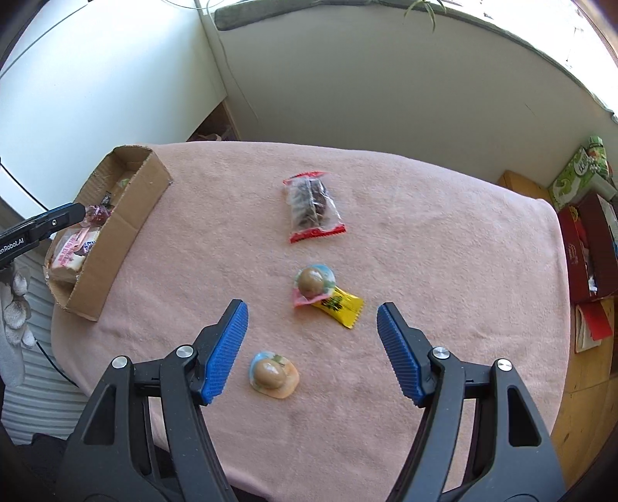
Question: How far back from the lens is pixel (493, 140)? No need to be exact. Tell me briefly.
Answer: The camera is separated from pixel (493, 140) by 19 in.

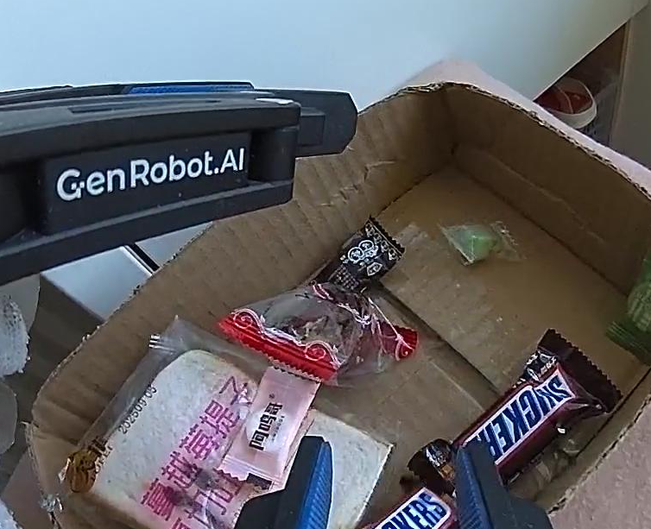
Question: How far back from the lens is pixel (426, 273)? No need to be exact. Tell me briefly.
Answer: The camera is separated from pixel (426, 273) by 10 in.

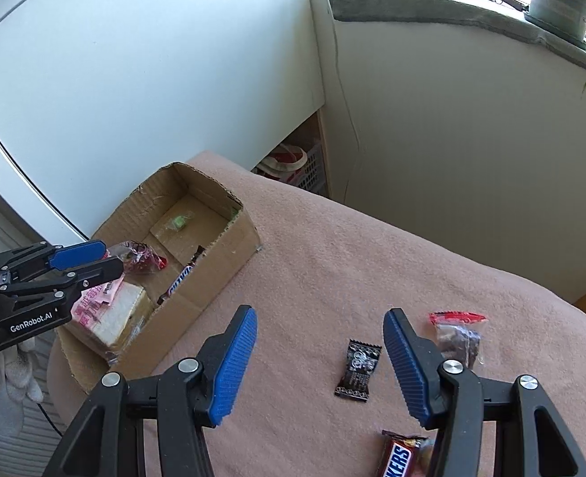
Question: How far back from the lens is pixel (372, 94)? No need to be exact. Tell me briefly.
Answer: The camera is separated from pixel (372, 94) by 21 in.

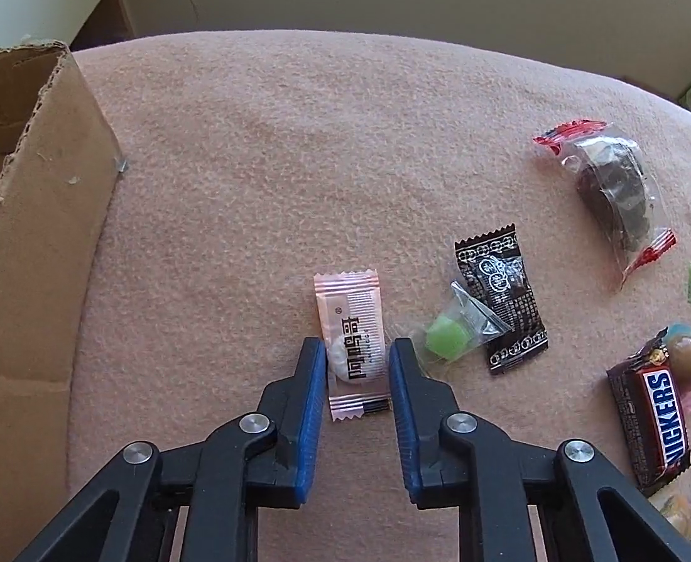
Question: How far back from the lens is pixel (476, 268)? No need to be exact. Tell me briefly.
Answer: The camera is separated from pixel (476, 268) by 5 in.

